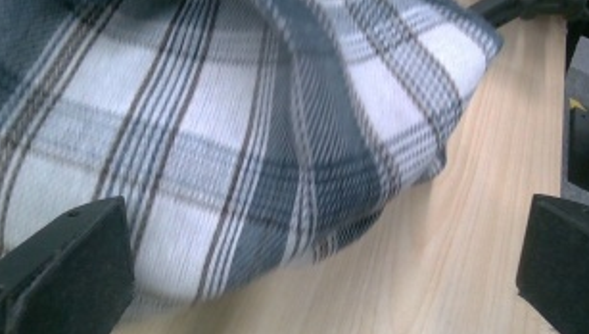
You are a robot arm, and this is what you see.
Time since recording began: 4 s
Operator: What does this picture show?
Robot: It shows a crumpled plaid cloth on a light wooden surface, seen between the dark fingers of a gripper.
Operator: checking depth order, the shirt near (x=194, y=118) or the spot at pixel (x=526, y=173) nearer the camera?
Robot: shirt near (x=194, y=118)
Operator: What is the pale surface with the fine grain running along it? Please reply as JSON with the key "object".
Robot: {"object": "wooden tabletop"}
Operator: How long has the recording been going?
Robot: It has been going for 4 seconds.
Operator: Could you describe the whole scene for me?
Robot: A piece of plaid fabric in white, blue-grey and brown lies bunched up on a light wood-grain surface. Two dark gripper fingers reach in from the lower left and right edges. Some dark items and a bit of grey are partly visible at the upper right.
